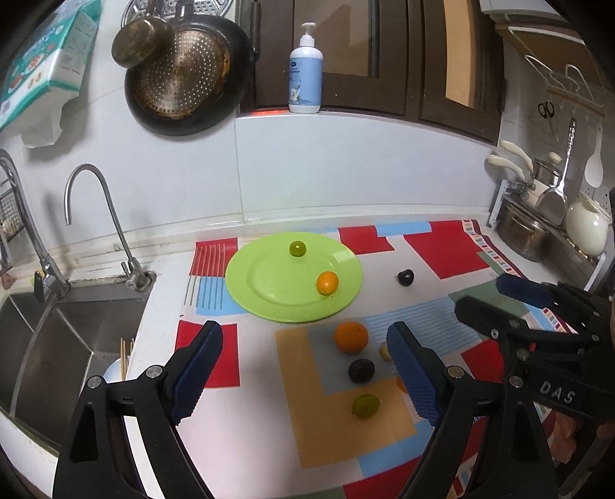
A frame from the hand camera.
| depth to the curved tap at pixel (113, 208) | 0.286 meters |
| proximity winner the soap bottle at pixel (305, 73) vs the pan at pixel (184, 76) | the pan |
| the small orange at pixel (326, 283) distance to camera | 0.341 meters |
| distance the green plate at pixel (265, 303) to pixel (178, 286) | 0.168 meters |
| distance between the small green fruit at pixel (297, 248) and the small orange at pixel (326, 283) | 0.107 meters |
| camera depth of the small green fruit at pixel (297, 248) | 0.422 meters |
